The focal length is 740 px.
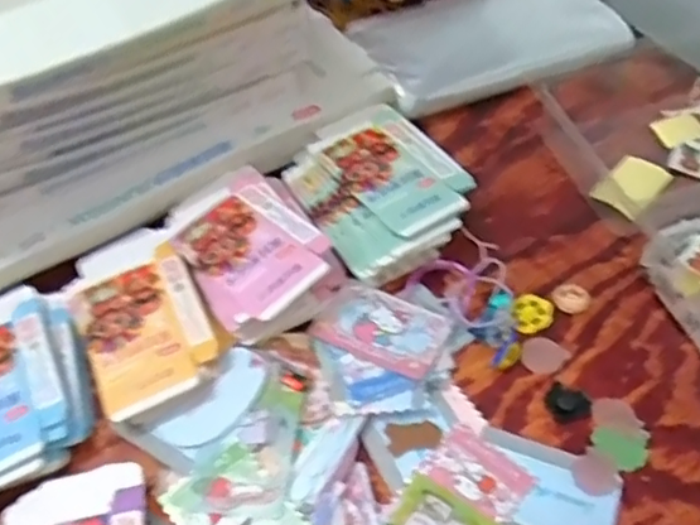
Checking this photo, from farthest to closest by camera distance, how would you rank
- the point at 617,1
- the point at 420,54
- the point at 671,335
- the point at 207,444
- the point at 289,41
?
the point at 617,1
the point at 420,54
the point at 289,41
the point at 671,335
the point at 207,444

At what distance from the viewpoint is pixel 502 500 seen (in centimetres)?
46.0

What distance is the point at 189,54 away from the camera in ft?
1.76

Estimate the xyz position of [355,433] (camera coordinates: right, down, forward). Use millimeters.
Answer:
(3, 111, 480)

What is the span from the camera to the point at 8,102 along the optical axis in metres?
0.50

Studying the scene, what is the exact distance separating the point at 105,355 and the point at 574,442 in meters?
0.32

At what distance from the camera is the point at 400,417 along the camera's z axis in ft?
1.60

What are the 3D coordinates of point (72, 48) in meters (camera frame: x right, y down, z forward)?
(-0.271, -0.209, 0.709)

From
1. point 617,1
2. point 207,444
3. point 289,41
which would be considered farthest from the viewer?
point 617,1

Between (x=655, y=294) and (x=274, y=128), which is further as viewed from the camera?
(x=274, y=128)

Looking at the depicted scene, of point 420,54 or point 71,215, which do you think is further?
point 420,54

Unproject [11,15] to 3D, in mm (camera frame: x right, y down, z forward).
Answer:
(-319, -233, 683)

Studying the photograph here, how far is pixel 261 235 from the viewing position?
0.55 meters

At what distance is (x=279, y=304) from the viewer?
50.8 cm

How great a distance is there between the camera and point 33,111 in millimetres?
508

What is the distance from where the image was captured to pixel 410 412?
486 millimetres

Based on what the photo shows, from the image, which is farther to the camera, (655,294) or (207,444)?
(655,294)

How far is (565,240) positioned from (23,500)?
0.42 metres

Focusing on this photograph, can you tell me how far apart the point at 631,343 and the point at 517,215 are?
0.14m

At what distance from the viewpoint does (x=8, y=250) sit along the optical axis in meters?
0.56

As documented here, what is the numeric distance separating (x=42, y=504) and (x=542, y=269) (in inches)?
15.02

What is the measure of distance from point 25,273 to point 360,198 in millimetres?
264

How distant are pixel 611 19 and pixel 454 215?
310 mm
